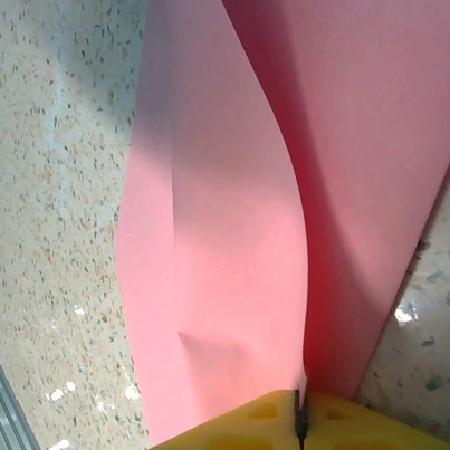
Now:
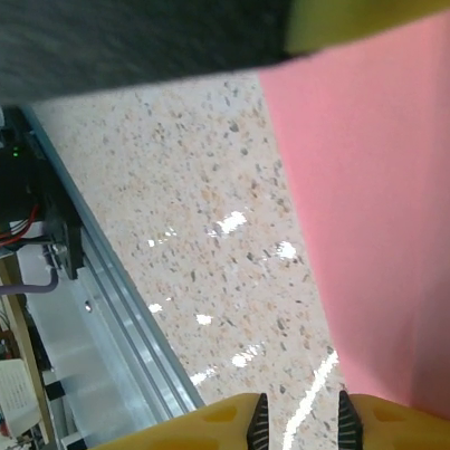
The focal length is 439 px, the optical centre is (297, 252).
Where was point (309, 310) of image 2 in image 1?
out of view
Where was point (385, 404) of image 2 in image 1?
on the gripper
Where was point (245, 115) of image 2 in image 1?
[111, 313]
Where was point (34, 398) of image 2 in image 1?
out of view
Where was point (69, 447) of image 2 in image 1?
out of view
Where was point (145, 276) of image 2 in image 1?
[35, 409]
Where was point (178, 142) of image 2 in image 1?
[64, 311]
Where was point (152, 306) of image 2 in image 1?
[40, 438]
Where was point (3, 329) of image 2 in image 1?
out of view
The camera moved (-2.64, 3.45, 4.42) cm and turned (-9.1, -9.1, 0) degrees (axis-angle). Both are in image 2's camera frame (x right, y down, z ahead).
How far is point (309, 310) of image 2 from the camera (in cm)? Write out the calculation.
Match in image 1: out of view, so can't triangulate
Depth ≈ 12.1 cm
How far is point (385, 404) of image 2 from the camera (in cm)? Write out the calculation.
Match in image 1: it moves with the camera, so can't triangulate
Depth ≈ 8.2 cm
